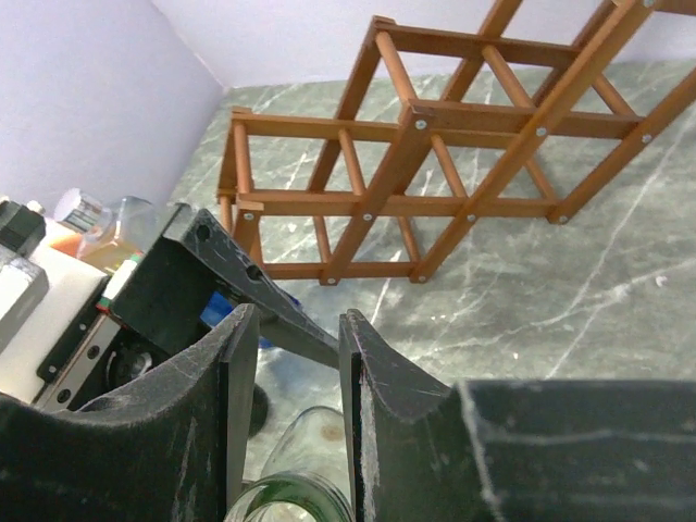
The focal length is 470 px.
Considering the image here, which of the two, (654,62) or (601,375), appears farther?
(654,62)

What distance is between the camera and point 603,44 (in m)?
0.319

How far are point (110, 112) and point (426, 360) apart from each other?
0.670m

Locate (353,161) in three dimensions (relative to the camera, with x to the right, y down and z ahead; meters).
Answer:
(0.005, -0.096, 0.456)

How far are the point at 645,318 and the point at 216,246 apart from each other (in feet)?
1.276

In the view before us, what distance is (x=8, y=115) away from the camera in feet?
2.168

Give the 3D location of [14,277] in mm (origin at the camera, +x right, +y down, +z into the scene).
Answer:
(-112, 6, 150)

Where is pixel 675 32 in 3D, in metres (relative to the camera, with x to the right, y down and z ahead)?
(0.331, -0.232, 0.495)

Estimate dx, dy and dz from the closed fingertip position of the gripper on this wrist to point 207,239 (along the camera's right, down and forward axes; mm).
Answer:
(-50, -28, 64)

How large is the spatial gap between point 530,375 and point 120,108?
0.761 metres

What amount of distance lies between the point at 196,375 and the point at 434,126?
0.309 meters

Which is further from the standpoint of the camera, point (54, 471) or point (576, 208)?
point (576, 208)

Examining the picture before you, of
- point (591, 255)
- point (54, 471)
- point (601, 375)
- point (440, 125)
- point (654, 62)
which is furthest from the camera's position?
point (654, 62)

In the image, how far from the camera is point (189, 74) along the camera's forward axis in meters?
0.891

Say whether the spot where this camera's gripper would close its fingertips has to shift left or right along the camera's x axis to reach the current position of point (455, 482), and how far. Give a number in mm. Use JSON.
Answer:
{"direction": "right", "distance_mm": 23}

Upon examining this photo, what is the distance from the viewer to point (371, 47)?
1.359 feet

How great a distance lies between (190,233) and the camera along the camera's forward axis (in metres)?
0.205

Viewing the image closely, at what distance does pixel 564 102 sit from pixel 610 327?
0.209 meters

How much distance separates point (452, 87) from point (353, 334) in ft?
1.394

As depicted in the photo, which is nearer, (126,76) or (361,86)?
(361,86)

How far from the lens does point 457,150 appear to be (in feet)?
1.968

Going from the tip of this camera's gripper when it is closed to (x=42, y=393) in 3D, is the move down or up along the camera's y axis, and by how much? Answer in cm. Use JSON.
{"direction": "down", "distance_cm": 3.6}

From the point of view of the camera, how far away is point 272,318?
9.14 inches

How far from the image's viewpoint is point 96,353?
0.642 ft

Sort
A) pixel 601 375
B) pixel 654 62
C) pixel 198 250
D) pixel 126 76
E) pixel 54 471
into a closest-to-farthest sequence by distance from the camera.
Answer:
pixel 54 471 < pixel 198 250 < pixel 601 375 < pixel 654 62 < pixel 126 76

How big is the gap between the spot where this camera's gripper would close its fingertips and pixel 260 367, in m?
0.480

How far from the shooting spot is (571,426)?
0.108 feet
